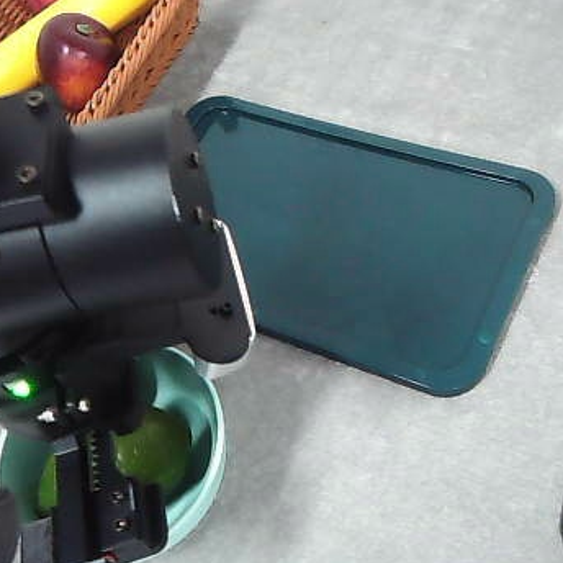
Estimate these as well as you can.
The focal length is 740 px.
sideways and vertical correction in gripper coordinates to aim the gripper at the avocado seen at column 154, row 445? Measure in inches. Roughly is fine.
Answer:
In the gripper's frame, pointing the fingers straight at the avocado seen at column 154, row 445 calls for a shift of 3 in to the left and 5 in down.
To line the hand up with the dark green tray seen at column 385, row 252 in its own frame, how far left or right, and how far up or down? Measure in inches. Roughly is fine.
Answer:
Go 2 in to the right and 2 in down.
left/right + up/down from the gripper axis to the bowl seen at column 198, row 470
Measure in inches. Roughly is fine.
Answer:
To line the gripper up with the bowl seen at column 198, row 470 in its own frame, it should move 2 in to the left and 5 in down.
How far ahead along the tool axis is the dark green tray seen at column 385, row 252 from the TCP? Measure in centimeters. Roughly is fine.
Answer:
Roughly 34 cm.
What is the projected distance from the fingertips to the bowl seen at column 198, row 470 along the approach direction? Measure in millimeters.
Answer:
Something like 236 mm.
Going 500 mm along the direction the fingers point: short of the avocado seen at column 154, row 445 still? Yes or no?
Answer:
No
